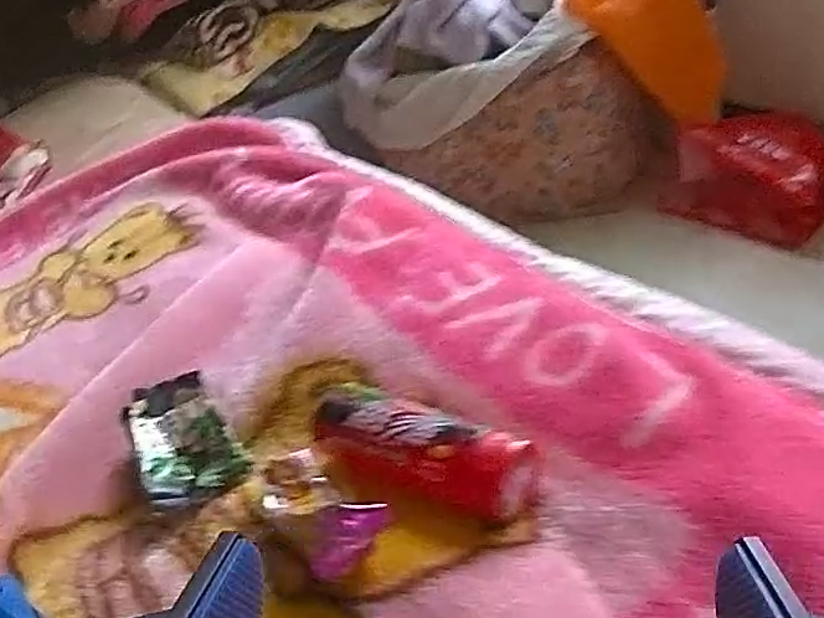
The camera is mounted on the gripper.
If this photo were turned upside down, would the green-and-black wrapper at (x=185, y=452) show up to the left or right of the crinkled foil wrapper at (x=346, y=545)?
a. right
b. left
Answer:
a
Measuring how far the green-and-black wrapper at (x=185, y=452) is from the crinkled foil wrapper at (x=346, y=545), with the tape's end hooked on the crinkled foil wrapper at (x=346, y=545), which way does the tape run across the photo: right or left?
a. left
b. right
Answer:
a
